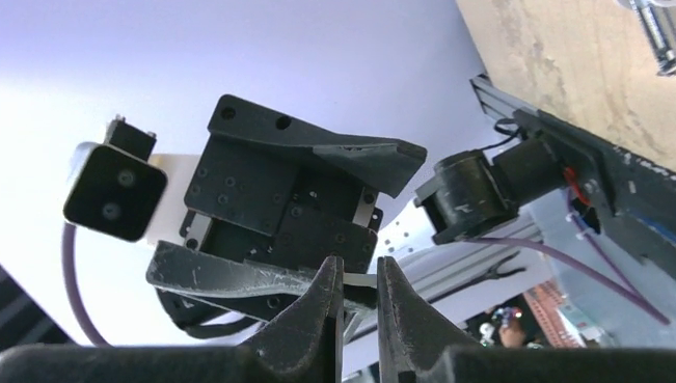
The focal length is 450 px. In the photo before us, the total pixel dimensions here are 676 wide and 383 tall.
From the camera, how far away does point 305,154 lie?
20.9 centimetres

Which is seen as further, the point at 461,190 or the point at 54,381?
the point at 461,190

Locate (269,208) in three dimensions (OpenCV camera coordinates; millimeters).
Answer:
(-35, 9, 234)

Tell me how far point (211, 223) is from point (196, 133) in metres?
0.561

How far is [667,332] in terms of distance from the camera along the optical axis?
1.358 feet

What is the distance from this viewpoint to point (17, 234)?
33.09 inches

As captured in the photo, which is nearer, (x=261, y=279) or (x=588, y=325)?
(x=261, y=279)

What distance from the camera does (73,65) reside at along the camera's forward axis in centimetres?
73.0

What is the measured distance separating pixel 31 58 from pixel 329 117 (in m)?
0.464

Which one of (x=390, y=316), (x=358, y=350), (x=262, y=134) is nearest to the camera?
(x=390, y=316)

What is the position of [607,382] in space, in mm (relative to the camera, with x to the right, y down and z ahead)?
(20, 14, 31)

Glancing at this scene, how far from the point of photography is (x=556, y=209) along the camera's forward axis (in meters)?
0.610

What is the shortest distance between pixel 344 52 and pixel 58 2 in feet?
1.390

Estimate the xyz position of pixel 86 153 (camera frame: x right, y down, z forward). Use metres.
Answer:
(-0.122, -0.018, 0.228)

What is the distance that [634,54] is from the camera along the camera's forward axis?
26.1 centimetres

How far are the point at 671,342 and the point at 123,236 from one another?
0.487m

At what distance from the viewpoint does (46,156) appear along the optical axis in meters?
0.784

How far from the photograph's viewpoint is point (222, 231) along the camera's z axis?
240mm

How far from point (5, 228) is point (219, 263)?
0.831 m

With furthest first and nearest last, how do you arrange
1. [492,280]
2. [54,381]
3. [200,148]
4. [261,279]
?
[492,280], [200,148], [261,279], [54,381]

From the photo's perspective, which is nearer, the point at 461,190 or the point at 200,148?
the point at 461,190

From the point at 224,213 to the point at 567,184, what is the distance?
0.374 metres

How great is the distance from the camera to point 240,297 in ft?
0.667
